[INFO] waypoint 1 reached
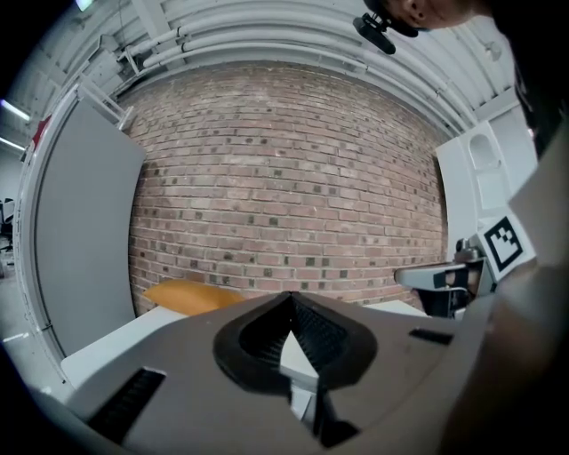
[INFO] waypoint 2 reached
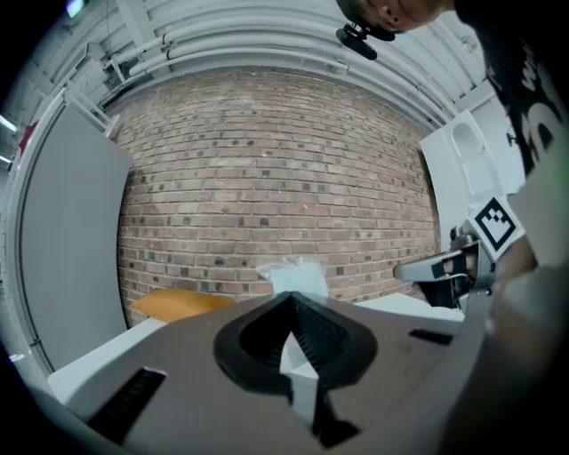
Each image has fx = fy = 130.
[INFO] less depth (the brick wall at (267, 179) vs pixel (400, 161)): brick wall at (267, 179)
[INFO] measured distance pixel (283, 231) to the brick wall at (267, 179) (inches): 10.0
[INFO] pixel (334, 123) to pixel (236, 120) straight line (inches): 23.4
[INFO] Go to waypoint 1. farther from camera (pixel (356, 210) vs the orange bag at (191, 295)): pixel (356, 210)
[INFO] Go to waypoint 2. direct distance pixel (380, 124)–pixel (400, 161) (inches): 13.8
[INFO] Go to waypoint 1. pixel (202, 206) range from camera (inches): 22.5
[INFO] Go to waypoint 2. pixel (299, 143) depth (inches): 25.4
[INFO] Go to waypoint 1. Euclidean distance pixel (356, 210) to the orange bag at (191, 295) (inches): 31.6
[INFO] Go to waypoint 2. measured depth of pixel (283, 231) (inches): 23.1
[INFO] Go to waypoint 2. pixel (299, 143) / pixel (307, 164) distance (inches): 5.4
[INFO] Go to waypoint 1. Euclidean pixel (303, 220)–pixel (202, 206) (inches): 19.0
